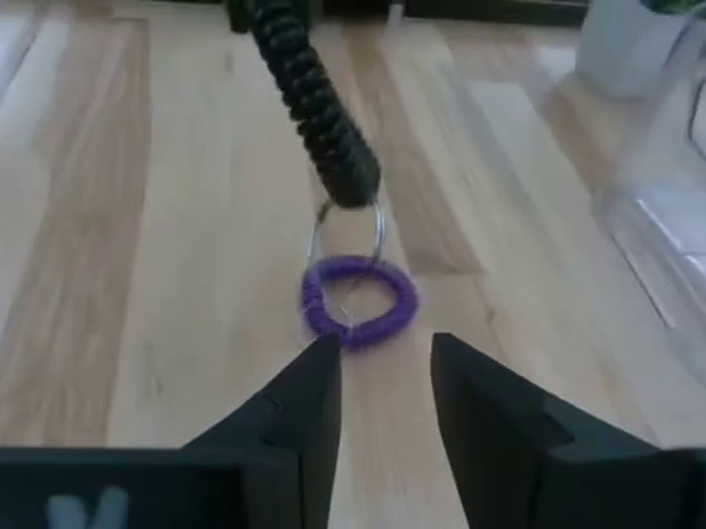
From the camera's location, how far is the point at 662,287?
0.837 ft

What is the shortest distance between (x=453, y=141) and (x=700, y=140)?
5.37 inches

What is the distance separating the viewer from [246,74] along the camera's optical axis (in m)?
0.329

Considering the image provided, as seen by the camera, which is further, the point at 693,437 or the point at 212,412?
the point at 693,437

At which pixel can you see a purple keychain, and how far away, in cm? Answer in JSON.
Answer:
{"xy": [359, 301], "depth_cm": 22.1}

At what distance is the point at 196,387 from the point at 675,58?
262mm

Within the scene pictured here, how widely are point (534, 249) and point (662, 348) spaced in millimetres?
76

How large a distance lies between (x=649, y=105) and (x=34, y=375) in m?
0.310

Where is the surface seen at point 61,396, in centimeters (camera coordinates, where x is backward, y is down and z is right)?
(-17.4, 4.9, -10.9)

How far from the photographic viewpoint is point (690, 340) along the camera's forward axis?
0.772 ft

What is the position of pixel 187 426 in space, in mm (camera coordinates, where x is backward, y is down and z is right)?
(-174, 60, -61)

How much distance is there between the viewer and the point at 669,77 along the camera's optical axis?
0.764 ft

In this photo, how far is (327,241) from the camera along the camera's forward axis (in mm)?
242

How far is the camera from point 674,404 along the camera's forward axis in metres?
0.211

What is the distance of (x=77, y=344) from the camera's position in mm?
187

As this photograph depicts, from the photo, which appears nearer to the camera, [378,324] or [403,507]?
[403,507]

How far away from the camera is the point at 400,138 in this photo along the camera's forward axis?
12.11 inches

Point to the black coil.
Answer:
(311, 88)
